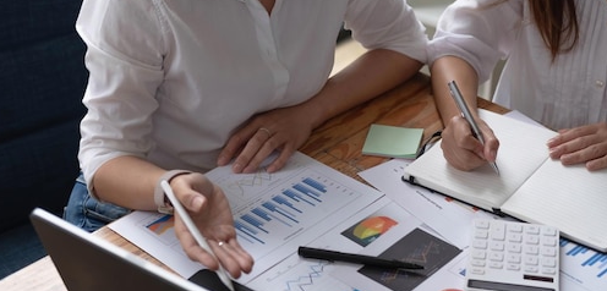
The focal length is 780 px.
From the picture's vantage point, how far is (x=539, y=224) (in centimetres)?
104

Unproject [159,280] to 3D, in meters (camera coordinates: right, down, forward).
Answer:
(-0.13, 0.12, 0.69)

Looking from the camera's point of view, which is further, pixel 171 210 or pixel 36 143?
pixel 36 143

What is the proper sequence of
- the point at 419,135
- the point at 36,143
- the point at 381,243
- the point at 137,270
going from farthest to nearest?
the point at 36,143
the point at 419,135
the point at 381,243
the point at 137,270

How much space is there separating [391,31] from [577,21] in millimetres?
336

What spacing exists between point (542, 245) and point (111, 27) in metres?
0.66

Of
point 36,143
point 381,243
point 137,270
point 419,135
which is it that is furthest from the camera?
point 36,143

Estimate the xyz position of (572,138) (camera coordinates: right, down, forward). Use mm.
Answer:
(409, -10, 1187)

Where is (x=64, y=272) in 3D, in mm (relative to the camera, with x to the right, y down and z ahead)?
(-263, 139, 857)

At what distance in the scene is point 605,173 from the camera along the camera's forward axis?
1136 mm

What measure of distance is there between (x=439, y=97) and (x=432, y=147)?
16 cm

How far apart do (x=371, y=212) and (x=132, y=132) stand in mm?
383

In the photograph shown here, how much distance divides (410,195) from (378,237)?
117 millimetres

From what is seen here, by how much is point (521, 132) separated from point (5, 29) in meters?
0.95

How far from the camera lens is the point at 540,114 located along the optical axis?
5.13 ft

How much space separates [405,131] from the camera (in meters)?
1.28

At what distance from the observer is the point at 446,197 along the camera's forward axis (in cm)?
112

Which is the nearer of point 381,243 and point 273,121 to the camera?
point 381,243

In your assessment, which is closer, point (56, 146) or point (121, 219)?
point (121, 219)

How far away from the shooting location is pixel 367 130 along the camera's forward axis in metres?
1.31

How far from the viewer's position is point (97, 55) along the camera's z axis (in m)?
1.14

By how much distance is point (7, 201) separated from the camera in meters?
1.55

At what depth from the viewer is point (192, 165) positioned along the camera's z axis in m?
1.31
